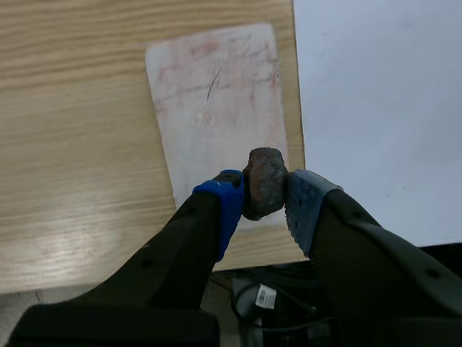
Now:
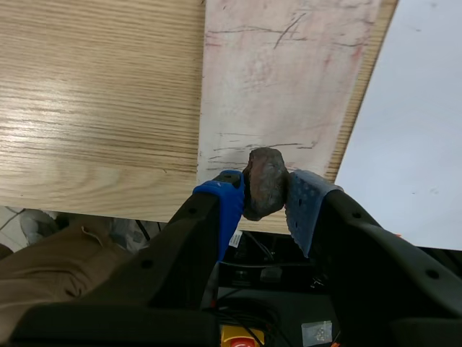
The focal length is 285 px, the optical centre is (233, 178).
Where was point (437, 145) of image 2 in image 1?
[388, 139]
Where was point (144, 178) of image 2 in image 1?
[140, 234]
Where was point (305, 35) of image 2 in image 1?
[228, 82]
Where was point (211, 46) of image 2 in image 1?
[161, 111]
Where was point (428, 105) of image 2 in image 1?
[360, 108]
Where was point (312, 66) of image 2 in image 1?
[241, 103]
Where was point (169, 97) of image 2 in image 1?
[143, 159]
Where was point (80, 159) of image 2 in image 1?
[86, 229]
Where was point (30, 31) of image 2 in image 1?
[38, 138]
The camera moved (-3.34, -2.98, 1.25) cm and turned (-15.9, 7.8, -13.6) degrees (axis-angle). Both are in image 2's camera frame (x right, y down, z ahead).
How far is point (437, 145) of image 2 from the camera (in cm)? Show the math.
In image 1: (388, 139)
Lens distortion: small
Without the rotation = (388, 139) rotated by (15.9, -7.8, 13.6) degrees = (362, 94)
Parallax in x = 362 - 437 = -75 px
Pixels from centre = 362 - 233 = 129 px
Depth = (focal length × move right - pixels from centre × move ahead) / parallax = (285 × (-3.34) - 129 × 1.25) / (-75) = (-951.9 - 161.25) / (-75) = -1113.15 / (-75) = 14.8 cm
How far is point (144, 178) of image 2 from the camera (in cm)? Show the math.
In image 1: (140, 234)
Lens distortion: small
Without the rotation = (140, 234) rotated by (15.9, -7.8, 13.6) degrees = (94, 126)
Parallax in y = 126 - 178 = -52 px
Pixels from centre = 126 - 178 = -52 px
Depth = (focal length × move down - pixels from centre × move ahead) / parallax = (285 × (-2.98) - (-52) × 1.25) / (-52) = (-849.3 - (-65)) / (-52) = -784.3 / (-52) = 15.1 cm
